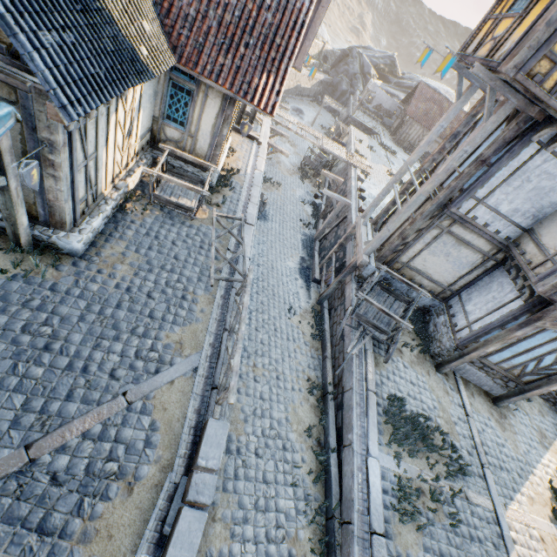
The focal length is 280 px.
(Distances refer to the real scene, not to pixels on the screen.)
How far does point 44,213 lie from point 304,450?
834 centimetres

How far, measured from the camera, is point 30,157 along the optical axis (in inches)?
200

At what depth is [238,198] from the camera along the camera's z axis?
11.1m

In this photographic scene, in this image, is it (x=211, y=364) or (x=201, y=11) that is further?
(x=201, y=11)

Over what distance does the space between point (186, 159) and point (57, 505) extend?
9803 mm

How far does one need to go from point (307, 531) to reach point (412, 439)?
11.0ft

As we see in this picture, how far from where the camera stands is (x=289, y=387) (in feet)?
28.5

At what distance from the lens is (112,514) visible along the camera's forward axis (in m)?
4.23

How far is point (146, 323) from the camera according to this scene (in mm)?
6293

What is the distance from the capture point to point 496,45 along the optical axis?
677 centimetres

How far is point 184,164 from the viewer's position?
33.5 feet

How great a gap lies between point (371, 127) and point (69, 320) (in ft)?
120

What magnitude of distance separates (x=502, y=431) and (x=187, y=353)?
1072cm

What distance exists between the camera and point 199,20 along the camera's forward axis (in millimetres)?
7824

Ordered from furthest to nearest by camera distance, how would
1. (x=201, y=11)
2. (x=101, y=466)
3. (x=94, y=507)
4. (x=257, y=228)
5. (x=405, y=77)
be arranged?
(x=405, y=77) → (x=257, y=228) → (x=201, y=11) → (x=101, y=466) → (x=94, y=507)

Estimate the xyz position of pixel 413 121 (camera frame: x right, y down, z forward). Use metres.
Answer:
(15.46, -17.94, 31.81)

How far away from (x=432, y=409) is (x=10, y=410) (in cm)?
1014

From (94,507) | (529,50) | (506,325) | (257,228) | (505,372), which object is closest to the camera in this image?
(94,507)

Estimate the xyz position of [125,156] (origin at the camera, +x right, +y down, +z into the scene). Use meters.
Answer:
(-4.44, -3.56, 8.10)

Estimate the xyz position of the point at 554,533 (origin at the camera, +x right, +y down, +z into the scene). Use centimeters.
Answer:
(764, 706, 770)

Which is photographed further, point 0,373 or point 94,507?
point 0,373

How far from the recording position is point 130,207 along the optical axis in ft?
27.1

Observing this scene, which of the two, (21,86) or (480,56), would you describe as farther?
(480,56)
